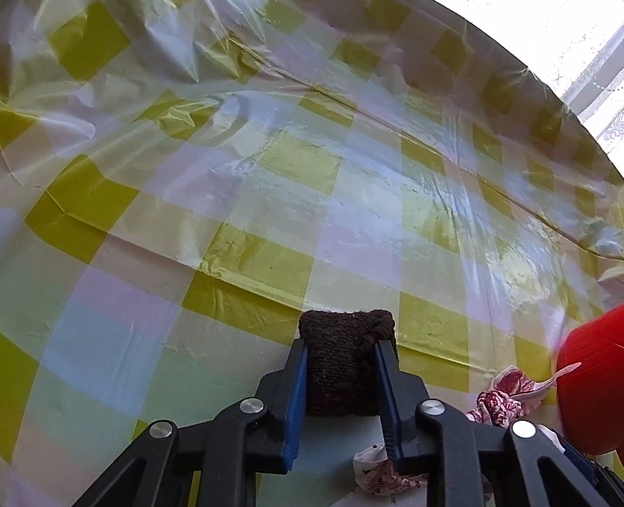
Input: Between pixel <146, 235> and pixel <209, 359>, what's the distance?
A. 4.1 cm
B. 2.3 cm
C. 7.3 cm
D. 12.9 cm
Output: C.
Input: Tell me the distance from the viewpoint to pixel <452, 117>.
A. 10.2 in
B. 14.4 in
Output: B.
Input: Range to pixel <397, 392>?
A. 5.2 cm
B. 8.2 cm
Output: B.
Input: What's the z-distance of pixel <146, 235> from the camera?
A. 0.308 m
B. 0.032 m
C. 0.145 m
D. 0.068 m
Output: C.
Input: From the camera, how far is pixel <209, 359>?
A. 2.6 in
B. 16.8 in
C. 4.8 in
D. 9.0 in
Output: C.
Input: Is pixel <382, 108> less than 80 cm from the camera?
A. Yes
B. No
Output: A.
